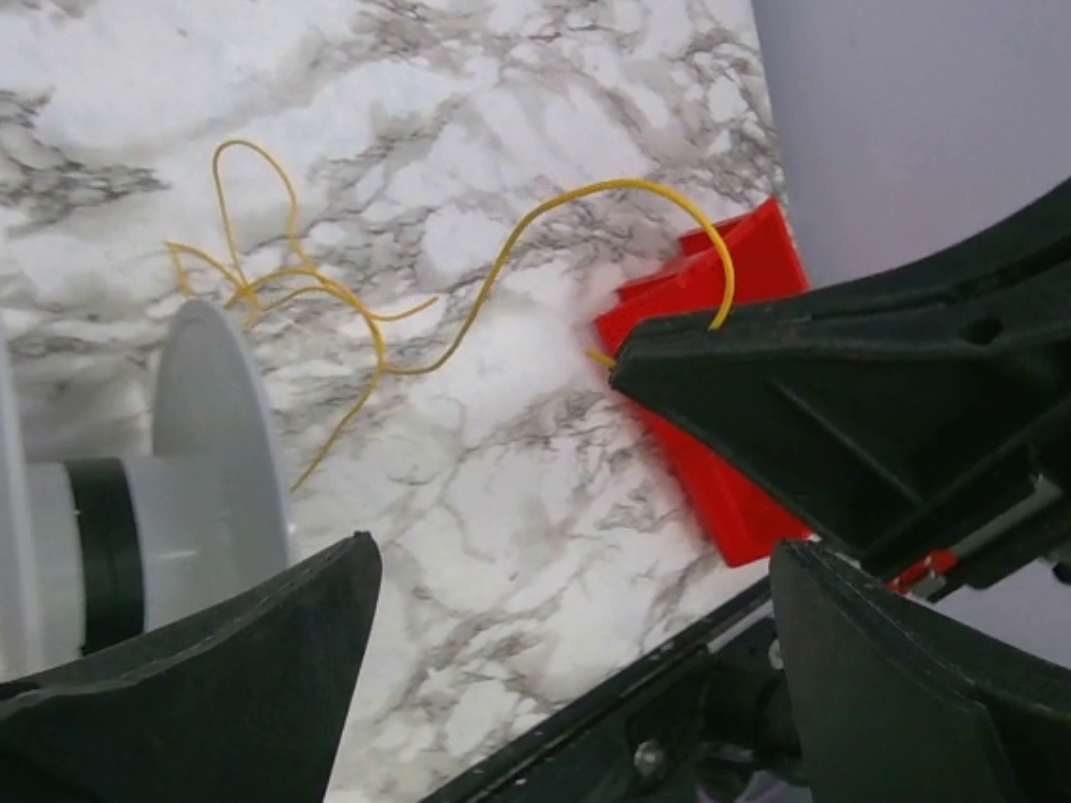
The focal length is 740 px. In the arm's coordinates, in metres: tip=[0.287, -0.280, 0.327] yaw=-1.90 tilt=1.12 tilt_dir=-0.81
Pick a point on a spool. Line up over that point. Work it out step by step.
Spool: at (120, 548)
Spot straight below the gripper: (173, 525)
Gap right in the picture ~ -0.047 m
Gap up in the picture ~ -0.004 m
Picture right, in the arm's axes = (cos(yaw), sin(yaw)) = (cos(-1.90), sin(-1.90)) = (-0.323, -0.946)
Picture up, in the arm's axes = (-sin(yaw), cos(yaw)) = (0.946, -0.323)
Move = gap right * picture right + gap up * picture up = -0.047 * (-0.323, -0.946) + (-0.004) * (0.946, -0.323) = (0.011, 0.046) m
Goal = tip + move = (0.287, -0.280) + (0.011, 0.046) = (0.298, -0.234) m
Length of the move = sqrt(0.011**2 + 0.046**2) = 0.047 m
Lined up already (within 0.02 m)? 0.047 >= 0.02, so no
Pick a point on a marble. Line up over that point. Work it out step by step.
Marble: at (549, 553)
Spot straight below the gripper: (173, 525)
Gap right in the picture ~ 0.240 m
Gap up in the picture ~ -0.025 m
Picture right, in the arm's axes = (cos(yaw), sin(yaw)) = (cos(-1.90), sin(-1.90)) = (-0.323, -0.946)
Picture up, in the arm's axes = (-sin(yaw), cos(yaw)) = (0.946, -0.323)
Move = gap right * picture right + gap up * picture up = 0.240 * (-0.323, -0.946) + (-0.025) * (0.946, -0.323) = (-0.101, -0.219) m
Goal = tip + move = (0.287, -0.280) + (-0.101, -0.219) = (0.186, -0.499) m
Length of the move = sqrt((-0.101)**2 + (-0.219)**2) = 0.241 m
Lined up already (within 0.02 m)? 0.241 >= 0.02, so no
